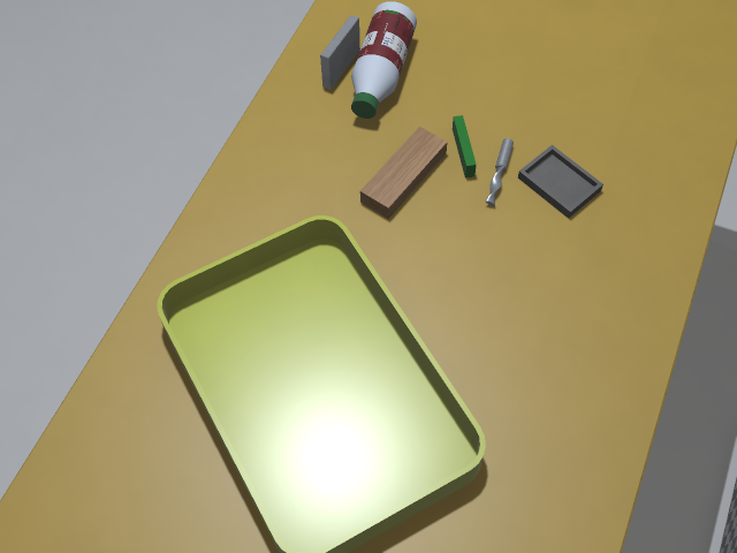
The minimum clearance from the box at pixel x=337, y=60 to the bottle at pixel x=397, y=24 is 0.008m.
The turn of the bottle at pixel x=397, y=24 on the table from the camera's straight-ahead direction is 16 deg.
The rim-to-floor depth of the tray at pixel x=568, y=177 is 0.008m.
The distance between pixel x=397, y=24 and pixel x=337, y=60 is 0.083m.
